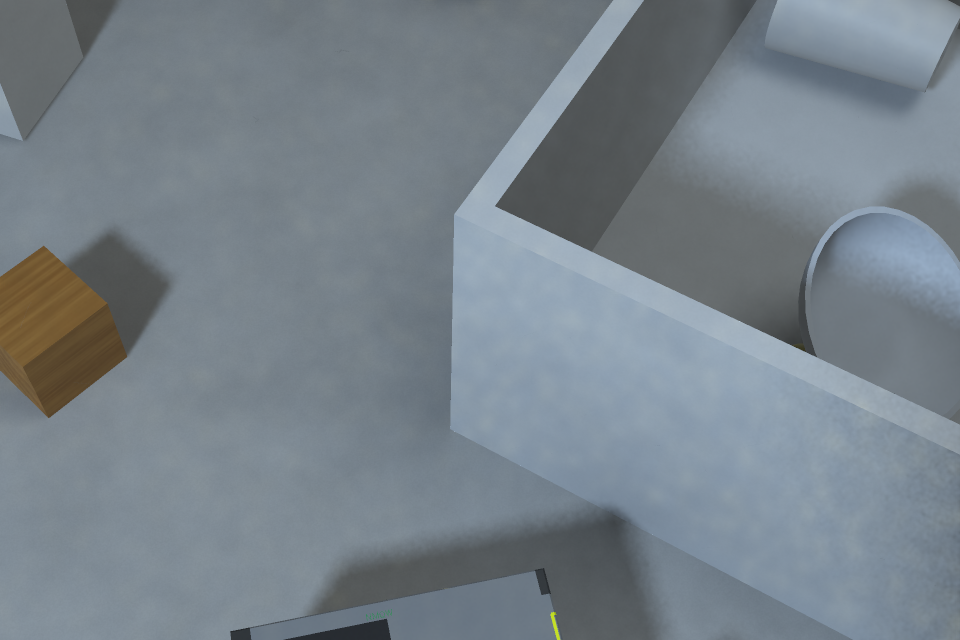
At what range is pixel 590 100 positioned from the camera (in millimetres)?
559

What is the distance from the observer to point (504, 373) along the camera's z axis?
0.572m

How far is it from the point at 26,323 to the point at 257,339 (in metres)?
0.112

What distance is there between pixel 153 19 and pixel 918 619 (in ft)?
1.762

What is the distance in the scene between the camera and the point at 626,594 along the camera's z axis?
59.8 centimetres

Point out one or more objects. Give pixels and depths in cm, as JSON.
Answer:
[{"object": "bowl", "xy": [886, 306], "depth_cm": 63.6}]

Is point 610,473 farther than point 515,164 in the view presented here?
Yes

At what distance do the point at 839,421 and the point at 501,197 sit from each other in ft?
0.490

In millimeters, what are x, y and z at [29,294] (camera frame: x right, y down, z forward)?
(-211, -12, 620)

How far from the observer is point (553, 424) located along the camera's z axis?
1.914ft

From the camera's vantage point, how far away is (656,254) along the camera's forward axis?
698 millimetres

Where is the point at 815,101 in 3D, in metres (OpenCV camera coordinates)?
(0.193, -0.125, 0.761)

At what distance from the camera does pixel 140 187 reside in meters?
0.717

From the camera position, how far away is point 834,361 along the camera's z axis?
61.5 centimetres

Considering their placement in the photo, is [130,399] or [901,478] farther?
[130,399]

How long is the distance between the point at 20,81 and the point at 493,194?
33.4cm

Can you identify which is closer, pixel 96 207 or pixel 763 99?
pixel 96 207

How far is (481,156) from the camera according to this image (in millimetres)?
735
